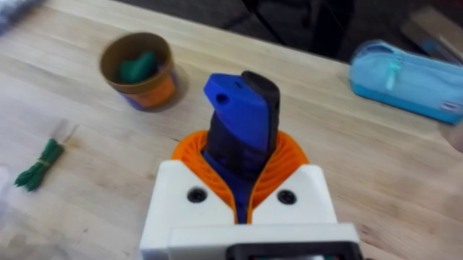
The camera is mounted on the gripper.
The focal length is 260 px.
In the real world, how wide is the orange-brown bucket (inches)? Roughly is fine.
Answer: 5 inches wide.
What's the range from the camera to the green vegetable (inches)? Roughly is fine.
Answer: Depth: 19 inches.
